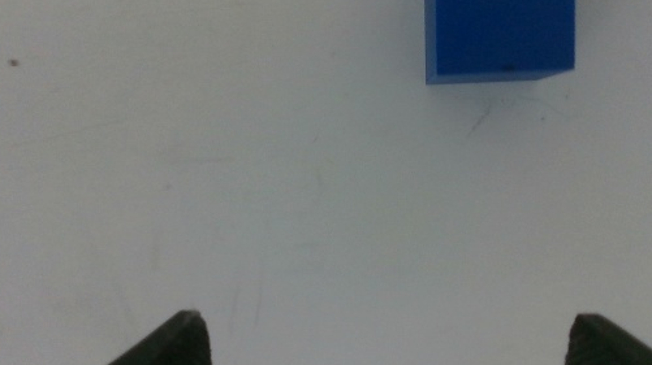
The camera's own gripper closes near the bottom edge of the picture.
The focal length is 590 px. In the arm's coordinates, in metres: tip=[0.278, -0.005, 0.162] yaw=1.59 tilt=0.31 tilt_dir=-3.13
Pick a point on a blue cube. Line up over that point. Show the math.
Blue cube: at (499, 4)
Where the gripper would land: (367, 257)
Offset right in the image ≈ 0.045 m
Offset up in the image ≈ 0.097 m
Image right, in the arm's axes = (cos(yaw), sin(yaw)) = (cos(1.59), sin(1.59)) = (-0.019, 1.000)
Image up, in the arm's axes = (-sin(yaw), cos(yaw)) = (-1.000, -0.019)
Move = offset right × image right + offset up × image up = 0.045 × (-0.019, 1.000) + 0.097 × (-1.000, -0.019) = (-0.098, 0.043) m
Target = tip + move = (0.278, -0.005) + (-0.098, 0.043) = (0.180, 0.038) m
Distance to move = √((-0.098)² + 0.043²) = 0.107 m
Lined up to begin with (within 0.02 m)? 0.107 ≥ 0.02, so no
